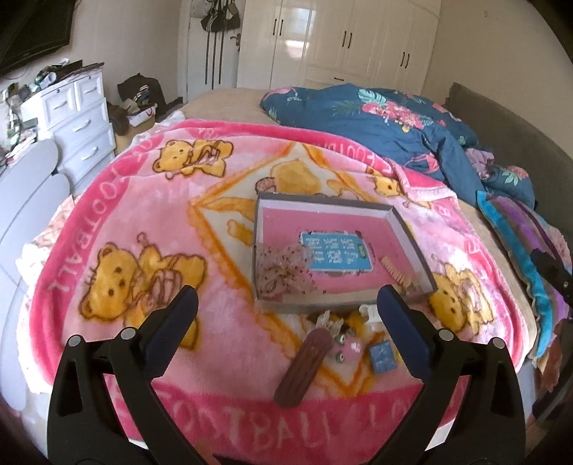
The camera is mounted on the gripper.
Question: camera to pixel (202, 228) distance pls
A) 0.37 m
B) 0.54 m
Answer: A

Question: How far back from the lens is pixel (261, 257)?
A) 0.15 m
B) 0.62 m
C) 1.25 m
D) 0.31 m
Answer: D

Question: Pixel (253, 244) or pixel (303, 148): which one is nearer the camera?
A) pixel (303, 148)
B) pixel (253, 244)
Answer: B

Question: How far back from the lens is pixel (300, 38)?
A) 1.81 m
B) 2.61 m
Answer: A

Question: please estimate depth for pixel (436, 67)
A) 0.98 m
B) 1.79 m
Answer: B

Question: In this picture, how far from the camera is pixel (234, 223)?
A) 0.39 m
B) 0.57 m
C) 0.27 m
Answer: A

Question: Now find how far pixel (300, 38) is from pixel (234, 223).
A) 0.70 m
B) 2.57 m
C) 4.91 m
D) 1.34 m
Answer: B

